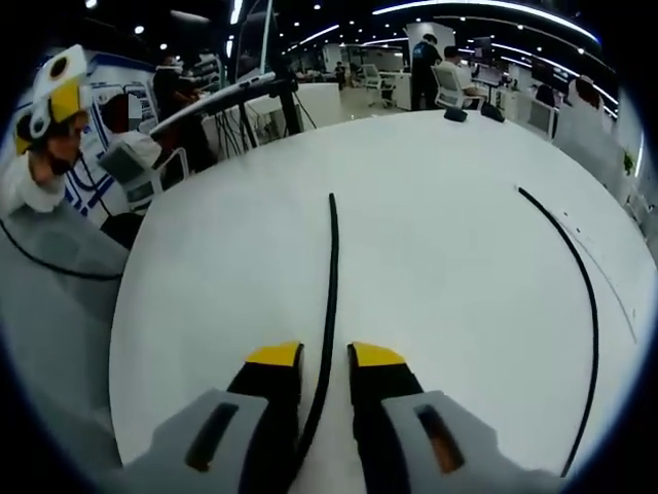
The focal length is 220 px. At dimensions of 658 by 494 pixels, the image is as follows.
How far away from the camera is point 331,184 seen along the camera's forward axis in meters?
0.264

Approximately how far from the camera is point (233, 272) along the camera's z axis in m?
0.188

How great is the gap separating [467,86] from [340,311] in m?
2.614

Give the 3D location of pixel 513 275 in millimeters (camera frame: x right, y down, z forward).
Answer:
(163, 24, 139)

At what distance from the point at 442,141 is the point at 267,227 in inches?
13.86

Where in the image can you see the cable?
(333,270)

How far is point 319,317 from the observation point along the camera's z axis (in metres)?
0.148

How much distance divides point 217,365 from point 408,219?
0.211 metres

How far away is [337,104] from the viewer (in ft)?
5.192

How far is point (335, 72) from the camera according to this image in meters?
4.205

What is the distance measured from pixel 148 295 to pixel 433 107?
350.2 centimetres

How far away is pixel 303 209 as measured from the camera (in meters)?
0.236

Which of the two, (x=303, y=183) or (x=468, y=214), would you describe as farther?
(x=303, y=183)

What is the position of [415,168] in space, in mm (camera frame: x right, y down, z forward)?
(119, -110, 269)

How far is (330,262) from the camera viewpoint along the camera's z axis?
0.571 ft

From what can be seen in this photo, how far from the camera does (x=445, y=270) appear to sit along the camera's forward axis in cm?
15.8

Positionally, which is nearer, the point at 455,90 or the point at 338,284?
the point at 338,284

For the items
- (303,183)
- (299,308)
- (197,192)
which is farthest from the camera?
(197,192)
